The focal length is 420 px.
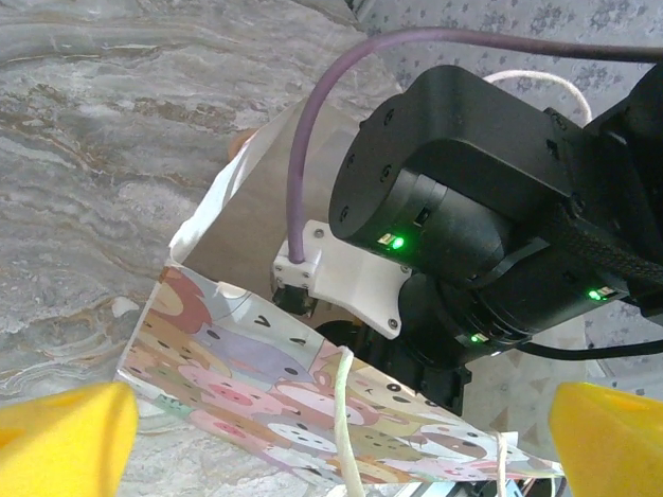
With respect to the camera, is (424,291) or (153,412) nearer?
(424,291)

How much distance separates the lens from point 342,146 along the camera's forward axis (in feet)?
0.784

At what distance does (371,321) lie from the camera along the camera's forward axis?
0.205 m

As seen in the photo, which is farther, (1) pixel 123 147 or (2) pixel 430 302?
(1) pixel 123 147

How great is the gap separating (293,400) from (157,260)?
0.251 m

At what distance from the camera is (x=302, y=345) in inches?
6.59

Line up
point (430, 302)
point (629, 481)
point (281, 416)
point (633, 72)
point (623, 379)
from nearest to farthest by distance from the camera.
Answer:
point (629, 481) → point (430, 302) → point (281, 416) → point (633, 72) → point (623, 379)

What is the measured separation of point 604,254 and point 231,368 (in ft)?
0.554

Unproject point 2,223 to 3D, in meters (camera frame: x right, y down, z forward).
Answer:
(-0.281, -0.022, 0.355)

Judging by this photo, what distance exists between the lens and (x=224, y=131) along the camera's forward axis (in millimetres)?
517

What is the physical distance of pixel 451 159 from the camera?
123 millimetres

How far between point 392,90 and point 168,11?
0.382 meters

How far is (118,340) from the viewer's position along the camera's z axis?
1.183 feet

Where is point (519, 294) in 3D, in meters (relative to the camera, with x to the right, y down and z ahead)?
(0.078, 0.019, 0.170)

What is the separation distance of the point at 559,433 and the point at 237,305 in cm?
11.1

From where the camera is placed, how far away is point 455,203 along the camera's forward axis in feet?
0.445

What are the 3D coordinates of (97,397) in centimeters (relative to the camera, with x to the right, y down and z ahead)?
(-4.6, 2.9, 8.1)

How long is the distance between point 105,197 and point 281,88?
307mm

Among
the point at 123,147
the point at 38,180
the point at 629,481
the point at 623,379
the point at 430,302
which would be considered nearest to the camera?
the point at 629,481

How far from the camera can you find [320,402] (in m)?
0.211

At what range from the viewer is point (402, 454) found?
0.239 m

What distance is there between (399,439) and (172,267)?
0.494ft

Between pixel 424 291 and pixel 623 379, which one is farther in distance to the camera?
pixel 623 379
